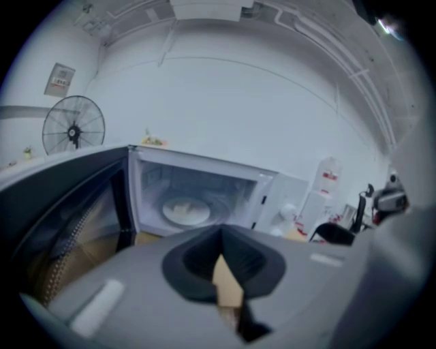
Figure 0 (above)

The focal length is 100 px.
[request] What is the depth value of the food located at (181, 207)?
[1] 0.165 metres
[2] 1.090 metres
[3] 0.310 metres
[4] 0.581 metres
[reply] 3
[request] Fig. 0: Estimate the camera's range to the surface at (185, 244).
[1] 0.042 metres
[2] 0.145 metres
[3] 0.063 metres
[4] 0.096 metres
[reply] 3
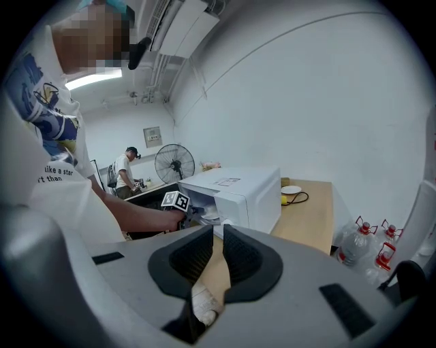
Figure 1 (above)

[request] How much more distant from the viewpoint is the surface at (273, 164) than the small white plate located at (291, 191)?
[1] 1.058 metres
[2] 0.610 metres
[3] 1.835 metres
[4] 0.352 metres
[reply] 4
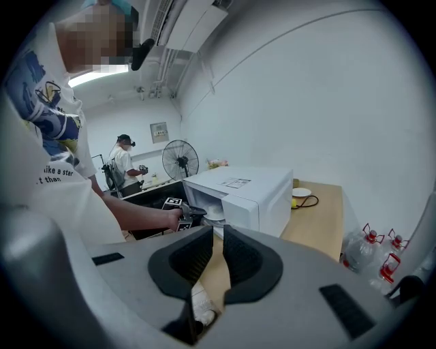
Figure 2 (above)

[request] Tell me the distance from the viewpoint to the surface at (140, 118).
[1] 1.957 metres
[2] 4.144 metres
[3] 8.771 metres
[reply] 1
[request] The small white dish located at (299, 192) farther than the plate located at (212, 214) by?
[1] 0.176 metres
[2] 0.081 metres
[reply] 2
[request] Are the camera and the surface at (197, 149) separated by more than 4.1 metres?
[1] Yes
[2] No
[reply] 2
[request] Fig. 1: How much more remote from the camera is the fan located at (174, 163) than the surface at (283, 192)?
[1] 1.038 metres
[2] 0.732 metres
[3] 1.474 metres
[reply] 1
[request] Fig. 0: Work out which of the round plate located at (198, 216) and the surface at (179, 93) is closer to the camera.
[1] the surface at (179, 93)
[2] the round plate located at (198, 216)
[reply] 2
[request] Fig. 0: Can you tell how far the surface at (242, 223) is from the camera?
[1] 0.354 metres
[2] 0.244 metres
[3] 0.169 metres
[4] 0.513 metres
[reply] 2
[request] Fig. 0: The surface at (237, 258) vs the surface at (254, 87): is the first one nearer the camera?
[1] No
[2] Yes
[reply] 2
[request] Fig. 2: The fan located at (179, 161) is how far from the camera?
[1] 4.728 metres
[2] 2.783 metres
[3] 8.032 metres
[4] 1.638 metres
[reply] 4
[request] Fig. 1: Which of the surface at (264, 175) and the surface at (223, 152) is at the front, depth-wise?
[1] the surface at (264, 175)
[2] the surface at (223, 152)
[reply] 1
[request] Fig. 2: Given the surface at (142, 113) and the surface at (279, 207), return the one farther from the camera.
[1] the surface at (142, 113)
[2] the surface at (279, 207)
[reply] 1
